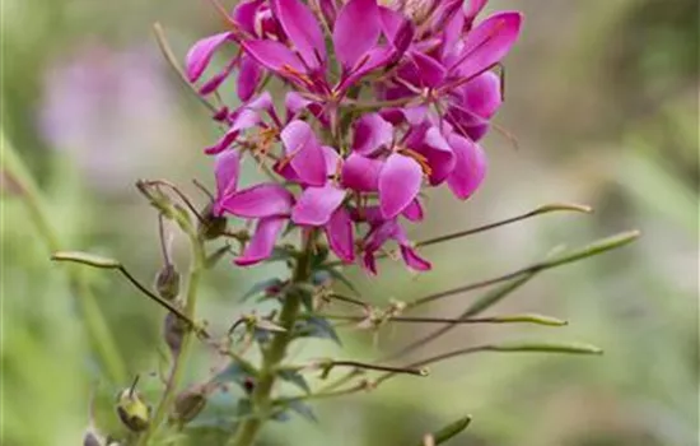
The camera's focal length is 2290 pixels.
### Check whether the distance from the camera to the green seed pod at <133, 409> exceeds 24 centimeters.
Yes.

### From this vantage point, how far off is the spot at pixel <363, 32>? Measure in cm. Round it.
51

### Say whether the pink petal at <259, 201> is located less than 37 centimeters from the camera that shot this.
No.

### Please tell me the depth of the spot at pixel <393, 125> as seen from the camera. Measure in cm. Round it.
52

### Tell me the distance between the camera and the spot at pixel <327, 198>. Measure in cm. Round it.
51

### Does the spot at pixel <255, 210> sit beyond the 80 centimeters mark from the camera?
No.

